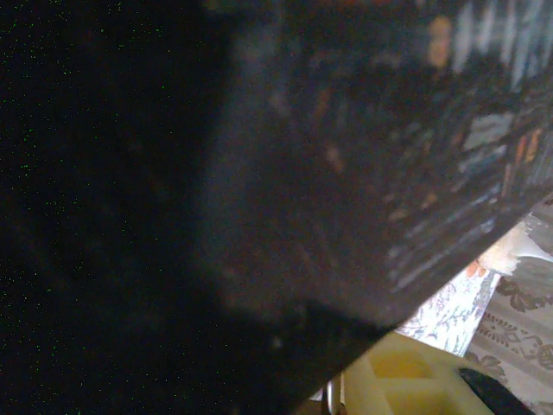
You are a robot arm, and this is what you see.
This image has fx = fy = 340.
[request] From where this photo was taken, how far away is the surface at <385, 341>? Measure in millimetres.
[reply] The surface at <385, 341> sits about 72 mm away.
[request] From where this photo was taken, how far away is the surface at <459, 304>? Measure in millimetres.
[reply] The surface at <459, 304> sits about 351 mm away.
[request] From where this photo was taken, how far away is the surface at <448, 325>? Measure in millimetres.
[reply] The surface at <448, 325> sits about 350 mm away.
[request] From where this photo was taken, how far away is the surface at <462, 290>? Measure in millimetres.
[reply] The surface at <462, 290> sits about 344 mm away.
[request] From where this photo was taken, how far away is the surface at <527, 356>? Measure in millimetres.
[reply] The surface at <527, 356> sits about 440 mm away.
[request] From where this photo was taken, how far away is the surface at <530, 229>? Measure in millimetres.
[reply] The surface at <530, 229> sits about 306 mm away.
